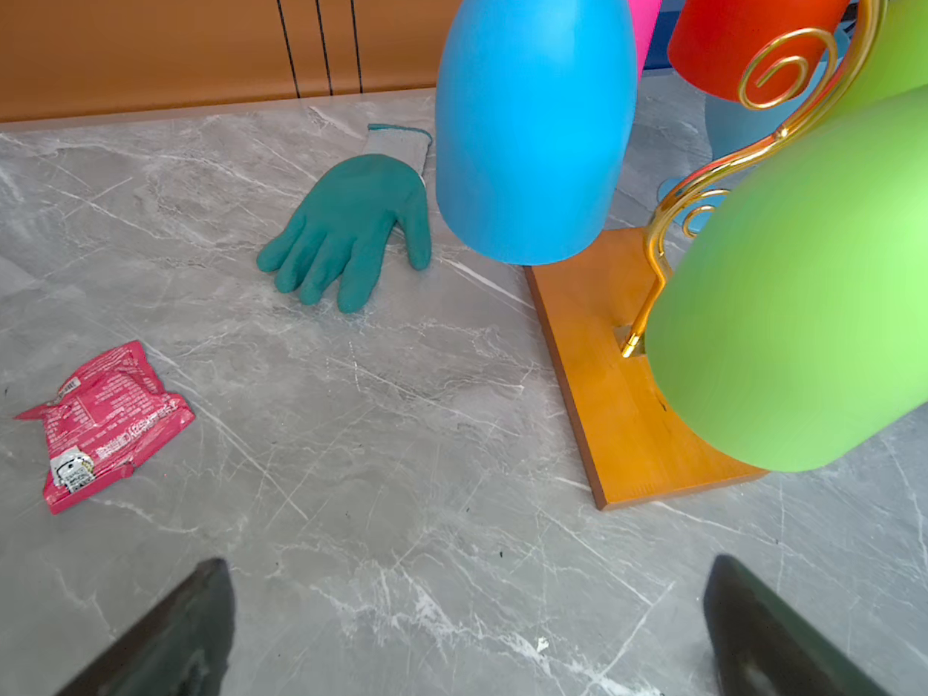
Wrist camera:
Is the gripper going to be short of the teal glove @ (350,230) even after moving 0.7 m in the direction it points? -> no
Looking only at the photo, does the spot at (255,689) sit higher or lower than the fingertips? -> In the photo, the spot at (255,689) appears lower than the fingertips.
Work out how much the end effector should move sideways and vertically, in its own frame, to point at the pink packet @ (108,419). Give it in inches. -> The gripper should go 9.2 in to the left and 4.8 in down.
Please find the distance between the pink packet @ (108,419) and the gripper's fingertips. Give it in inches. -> roughly 13.0 in
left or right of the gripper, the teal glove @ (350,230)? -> I'd say left.
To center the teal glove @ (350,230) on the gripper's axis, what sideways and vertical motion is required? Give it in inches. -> To center the teal glove @ (350,230) on the tool axis, the gripper moves 3.9 in to the left and 2.1 in down.
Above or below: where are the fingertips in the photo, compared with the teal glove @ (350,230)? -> In the photo, the fingertips are below the teal glove @ (350,230).
